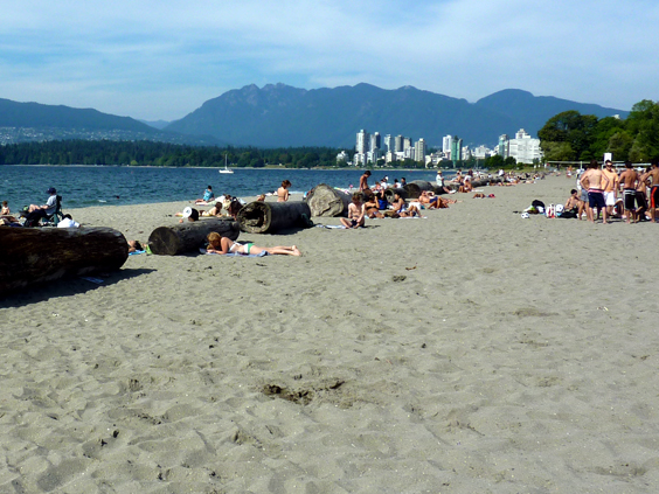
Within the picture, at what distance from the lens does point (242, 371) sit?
5.05 m

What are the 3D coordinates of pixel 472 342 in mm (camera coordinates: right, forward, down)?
(1290, 5819, 870)

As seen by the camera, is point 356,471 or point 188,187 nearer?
point 356,471

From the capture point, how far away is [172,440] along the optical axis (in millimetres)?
3825

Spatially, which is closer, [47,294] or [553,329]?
[553,329]

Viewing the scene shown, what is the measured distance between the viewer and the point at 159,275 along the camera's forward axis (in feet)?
31.1

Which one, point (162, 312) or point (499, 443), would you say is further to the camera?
point (162, 312)

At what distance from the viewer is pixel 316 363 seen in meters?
5.24

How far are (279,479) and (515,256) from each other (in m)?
8.53

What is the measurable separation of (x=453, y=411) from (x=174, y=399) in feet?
6.41

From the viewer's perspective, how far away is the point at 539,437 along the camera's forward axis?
3.89 metres

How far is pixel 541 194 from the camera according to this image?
124ft

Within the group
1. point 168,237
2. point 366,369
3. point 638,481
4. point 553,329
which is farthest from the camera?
point 168,237

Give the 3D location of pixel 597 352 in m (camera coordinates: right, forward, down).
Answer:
(2.27, 5.53, 0.89)

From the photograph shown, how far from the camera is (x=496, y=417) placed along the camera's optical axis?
4158 millimetres

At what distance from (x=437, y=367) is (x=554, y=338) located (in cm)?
146

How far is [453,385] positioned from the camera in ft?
15.5

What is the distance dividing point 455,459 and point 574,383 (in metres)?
1.61

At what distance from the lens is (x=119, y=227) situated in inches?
735

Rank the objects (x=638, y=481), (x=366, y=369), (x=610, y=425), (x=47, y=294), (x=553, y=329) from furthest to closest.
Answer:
(x=47, y=294) → (x=553, y=329) → (x=366, y=369) → (x=610, y=425) → (x=638, y=481)

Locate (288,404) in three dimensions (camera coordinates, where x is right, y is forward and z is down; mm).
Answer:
(-295, 4383, 1104)

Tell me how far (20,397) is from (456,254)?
8434 mm

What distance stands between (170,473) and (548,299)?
547cm
